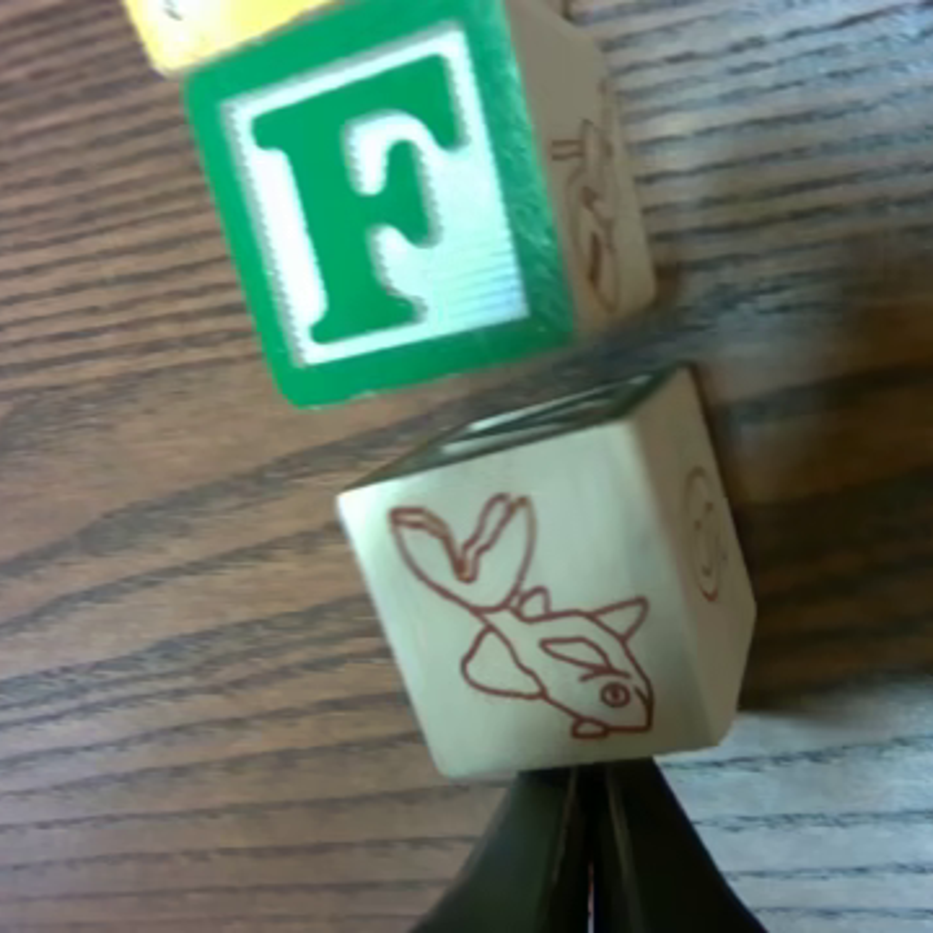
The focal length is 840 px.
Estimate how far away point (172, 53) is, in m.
0.070
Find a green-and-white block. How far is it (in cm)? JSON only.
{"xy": [413, 133], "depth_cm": 6.6}
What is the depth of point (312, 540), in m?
0.117
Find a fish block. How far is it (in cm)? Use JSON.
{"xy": [545, 535], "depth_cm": 7.2}
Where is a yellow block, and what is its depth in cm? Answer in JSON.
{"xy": [182, 40], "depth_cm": 6.9}
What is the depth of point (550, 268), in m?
0.065
